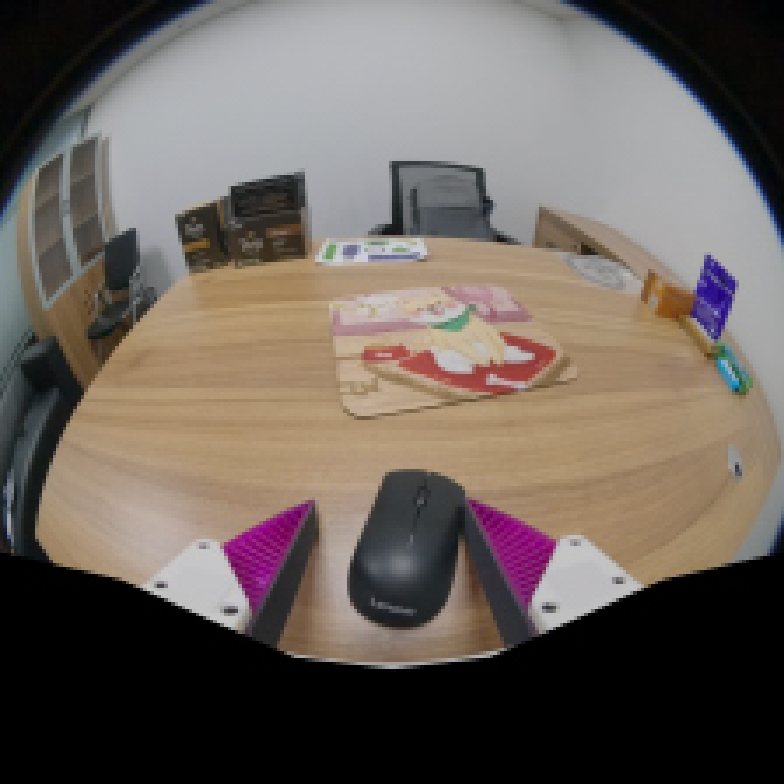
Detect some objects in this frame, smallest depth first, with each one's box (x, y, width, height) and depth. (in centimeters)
1. black computer mouse: [346, 469, 120, 157], 14.7 cm
2. cartoon mouse pad: [329, 284, 249, 132], 31.6 cm
3. black box: [231, 172, 73, 45], 42.8 cm
4. black box: [175, 203, 53, 70], 46.0 cm
5. black box: [220, 196, 92, 70], 47.8 cm
6. white green paper card: [315, 238, 112, 28], 53.5 cm
7. black mesh office chair: [368, 161, 154, 84], 104.3 cm
8. wooden cabinet: [532, 206, 150, 81], 107.0 cm

